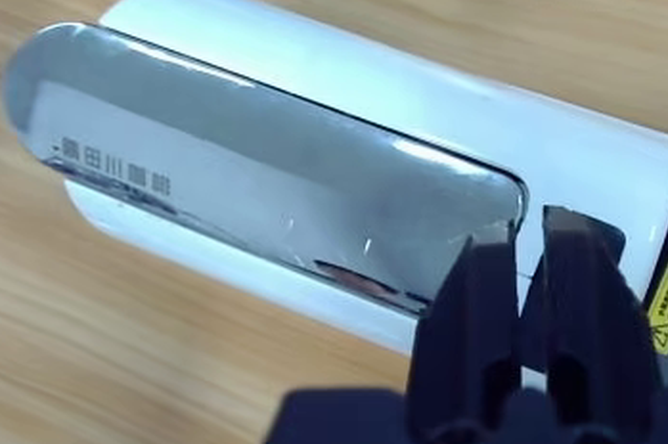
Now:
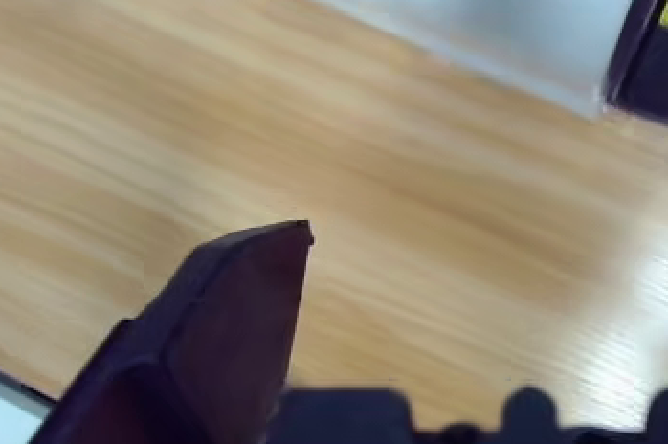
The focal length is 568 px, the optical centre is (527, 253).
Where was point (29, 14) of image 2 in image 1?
[40, 215]
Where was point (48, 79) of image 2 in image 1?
[59, 276]
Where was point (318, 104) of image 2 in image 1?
hidden
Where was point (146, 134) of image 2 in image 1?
[153, 329]
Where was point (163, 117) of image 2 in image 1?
[170, 313]
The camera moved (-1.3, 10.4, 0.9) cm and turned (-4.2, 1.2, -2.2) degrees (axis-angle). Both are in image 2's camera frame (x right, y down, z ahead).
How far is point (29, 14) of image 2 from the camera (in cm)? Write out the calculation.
Same point in image 1: (40, 215)
Lens distortion: too large to triangulate
Depth ≈ 41.9 cm
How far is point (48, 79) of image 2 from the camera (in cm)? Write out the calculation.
Same point in image 1: (59, 276)
Lens distortion: small
Corrected for the turn = (59, 276) rotated by (4.2, -1.2, 2.2) degrees = (39, 216)
Shift in y = 216 - 79 = 137 px
Pixels from centre = 216 - 253 = -37 px
Depth = (focal length · move down - pixels from centre · move ahead) / shift = (568 · 10.4 - (-37) · 0.9) / 137 = (5907.2 - (-33.3)) / 137 = 5940.5 / 137 = 43.4 cm
